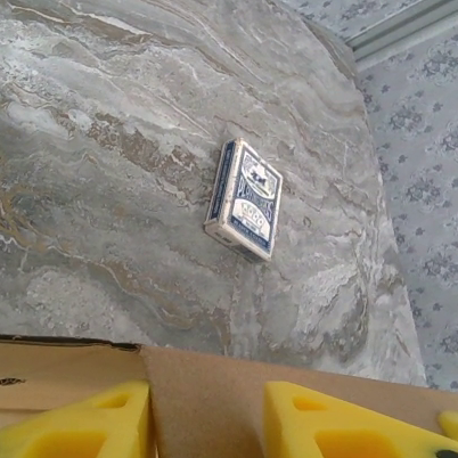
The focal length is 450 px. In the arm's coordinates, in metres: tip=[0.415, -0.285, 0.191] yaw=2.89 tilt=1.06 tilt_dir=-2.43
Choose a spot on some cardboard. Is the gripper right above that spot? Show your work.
Cardboard: pixel (217, 456)
Where the gripper would land: (210, 405)
Error right in the image ≈ -0.006 m
Error up in the image ≈ -0.008 m
Image right, in the arm's axes = (cos(yaw), sin(yaw)) = (cos(2.89), sin(2.89)) = (-0.969, 0.249)
Image up, in the arm's axes = (-sin(yaw), cos(yaw)) = (-0.249, -0.969)
Move = error right × image right + error up × image up = -0.006 × (-0.969, 0.249) + (-0.008) × (-0.249, -0.969) = (0.008, 0.006) m
New position = tip + move = (0.415, -0.285) + (0.008, 0.006) = (0.423, -0.279) m
Distance to move = √(0.008² + 0.006²) = 0.010 m
Lined up (within 0.02 m)? 0.010 < 0.02, so yes
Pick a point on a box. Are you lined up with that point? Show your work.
Box: pixel (247, 186)
Where the gripper would land: (210, 405)
Error right in the image ≈ 0.193 m
Error up in the image ≈ 0.173 m
Image right, in the arm's axes = (cos(yaw), sin(yaw)) = (cos(2.89), sin(2.89)) = (-0.969, 0.249)
Image up, in the arm's axes = (-sin(yaw), cos(yaw)) = (-0.249, -0.969)
Move = error right × image right + error up × image up = 0.193 × (-0.969, 0.249) + 0.173 × (-0.249, -0.969) = (-0.230, -0.120) m
New position = tip + move = (0.415, -0.285) + (-0.230, -0.120) = (0.185, -0.405) m
Distance to move = √((-0.230)² + (-0.120)²) = 0.259 m
Lined up (within 0.02 m)? 0.259 ≥ 0.02, so no
